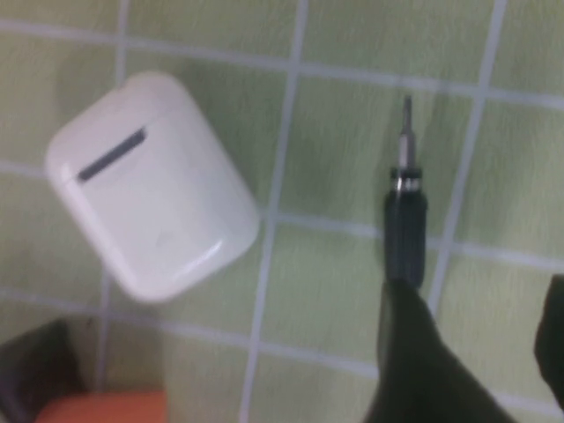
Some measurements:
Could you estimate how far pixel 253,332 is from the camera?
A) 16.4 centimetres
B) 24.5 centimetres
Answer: A) 16.4 centimetres
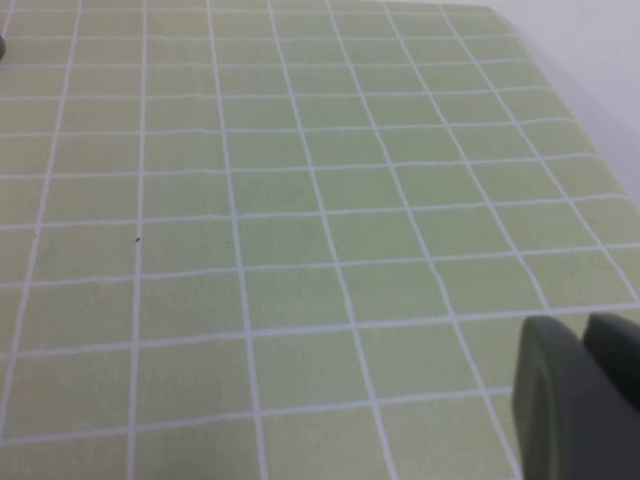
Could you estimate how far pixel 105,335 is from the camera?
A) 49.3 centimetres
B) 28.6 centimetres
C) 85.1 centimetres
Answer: B) 28.6 centimetres
